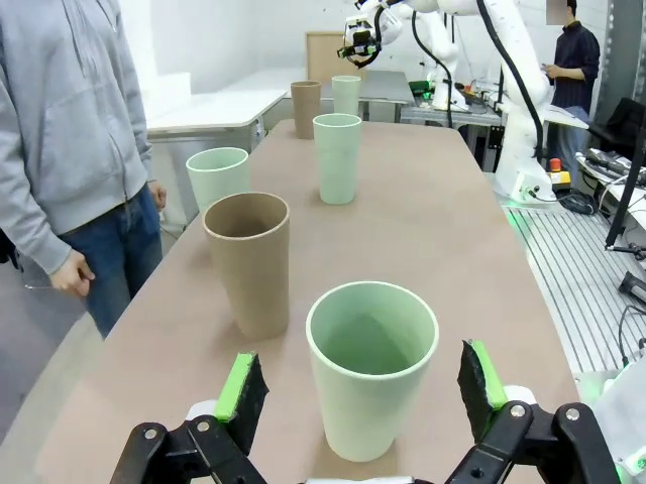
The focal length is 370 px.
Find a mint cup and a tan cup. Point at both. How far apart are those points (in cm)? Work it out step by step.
Mint cup: at (337, 131), depth ≈ 59.8 cm
Tan cup: at (247, 224), depth ≈ 39.9 cm
Difference across the image ≈ 20.2 cm
Depth difference = 59.8 - 39.9 = 19.9 cm
Distance = √(difference across the image² + depth difference²) = √(20.2² + 19.9²) = 28.4 cm
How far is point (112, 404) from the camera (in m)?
0.335
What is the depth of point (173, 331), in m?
0.430
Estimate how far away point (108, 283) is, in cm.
77.1
